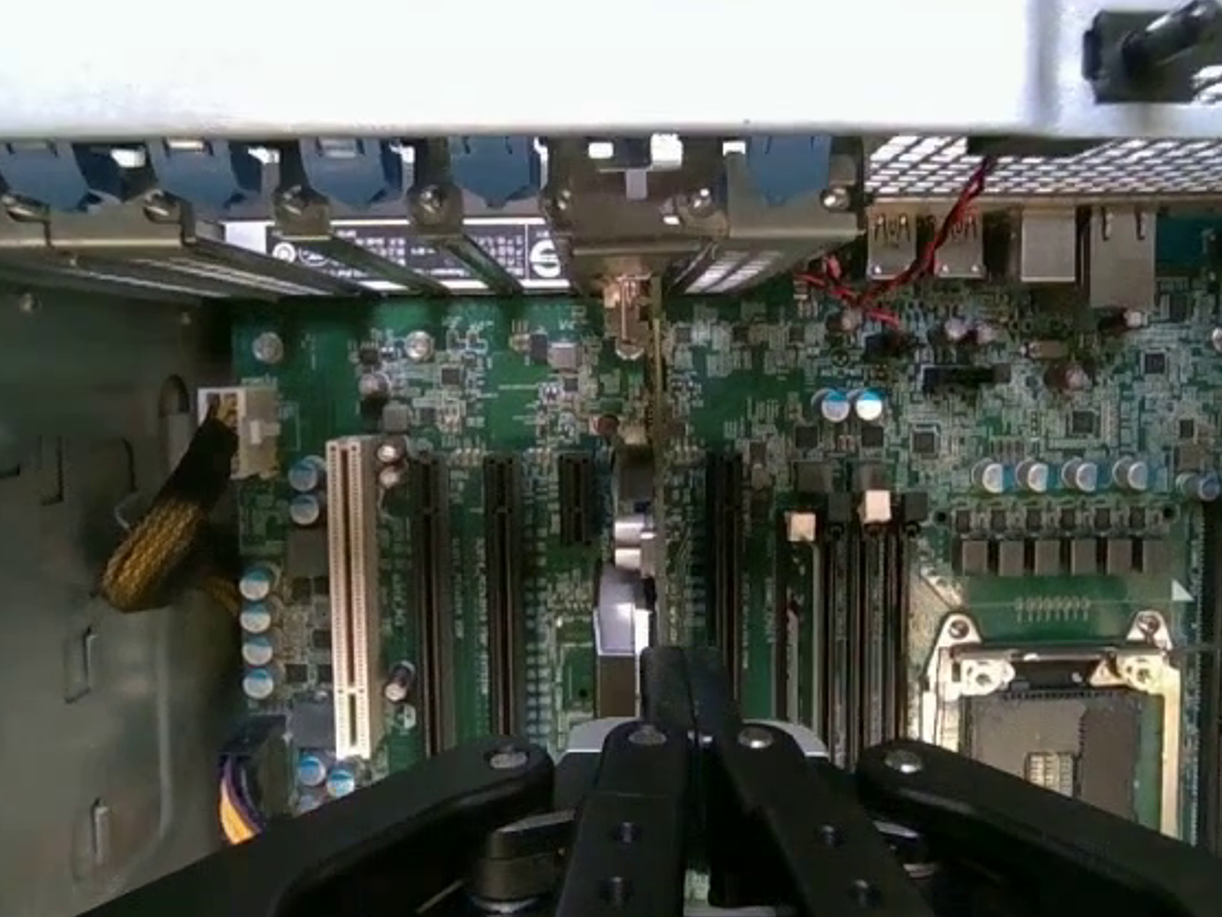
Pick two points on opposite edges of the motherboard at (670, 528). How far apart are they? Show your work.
Physical size ≈ 27.5 cm
Opposite edges: (240, 528), (1207, 528)
Size in the image = 1207 - 240 = 967 px
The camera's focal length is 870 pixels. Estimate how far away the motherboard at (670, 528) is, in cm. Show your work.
Depth = focal length · physical size / size in the image = 870 · 27.5 / 967 = 24.7 cm
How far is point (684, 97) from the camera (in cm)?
8.8
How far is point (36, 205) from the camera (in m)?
0.127
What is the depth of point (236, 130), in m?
0.088
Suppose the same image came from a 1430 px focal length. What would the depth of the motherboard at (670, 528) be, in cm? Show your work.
Depth = focal length · physical size / size in the image = 1430 · 27.5 / 967 = 40.7 cm
